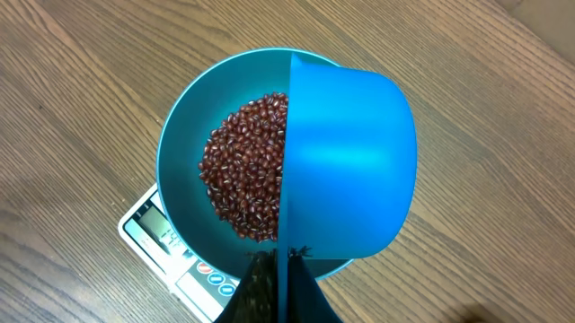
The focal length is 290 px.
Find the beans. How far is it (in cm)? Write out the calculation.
Location: (246, 170)
Edges: (235, 231), (245, 104)
Apparent size = sqrt((245 - 235)**2 + (231 - 104)**2) = 127 px
True size ~ 11.0 cm
Depth = focal length * true size / apparent size = 290 * 11.0 / 127 = 25.1 cm
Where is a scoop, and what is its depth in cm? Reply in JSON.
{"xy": [350, 161], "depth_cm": 10.2}
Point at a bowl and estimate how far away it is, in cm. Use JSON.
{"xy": [184, 153], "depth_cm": 22.4}
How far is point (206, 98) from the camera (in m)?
0.224
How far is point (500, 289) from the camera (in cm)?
29.5
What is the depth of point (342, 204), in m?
0.104
